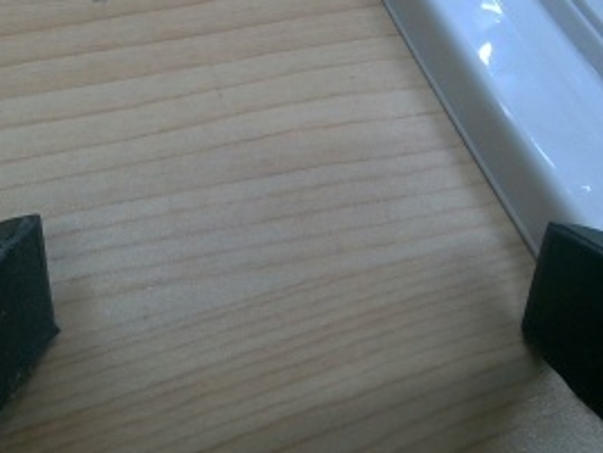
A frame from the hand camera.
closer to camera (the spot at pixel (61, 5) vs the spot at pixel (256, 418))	spot at pixel (256, 418)
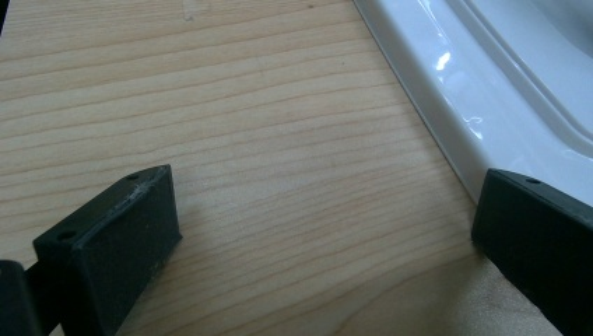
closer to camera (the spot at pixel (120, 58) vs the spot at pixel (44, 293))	spot at pixel (44, 293)
